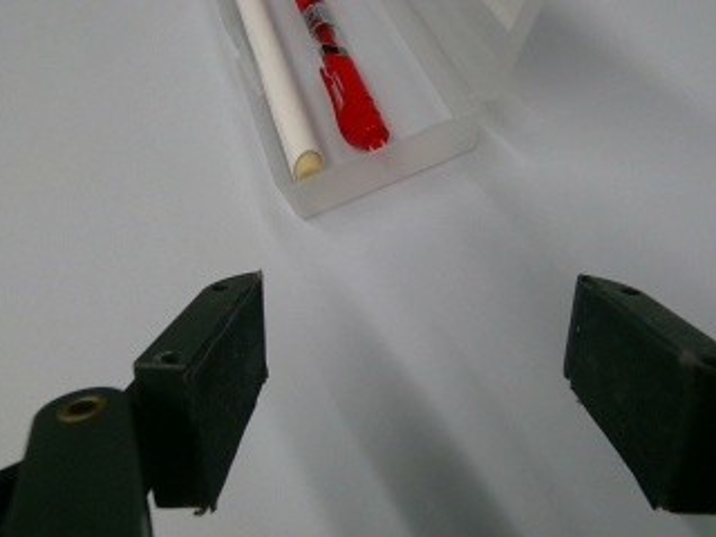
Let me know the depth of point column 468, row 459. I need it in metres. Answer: 0.129 m or so.
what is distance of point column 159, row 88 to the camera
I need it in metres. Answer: 0.229 m, roughly.
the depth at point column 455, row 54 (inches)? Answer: Point column 455, row 54 sits about 7.6 in away.
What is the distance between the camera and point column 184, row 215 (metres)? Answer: Depth: 0.190 m.
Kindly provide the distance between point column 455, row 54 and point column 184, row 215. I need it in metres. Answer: Somewhere around 0.125 m.
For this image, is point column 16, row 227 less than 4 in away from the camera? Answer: Nope.
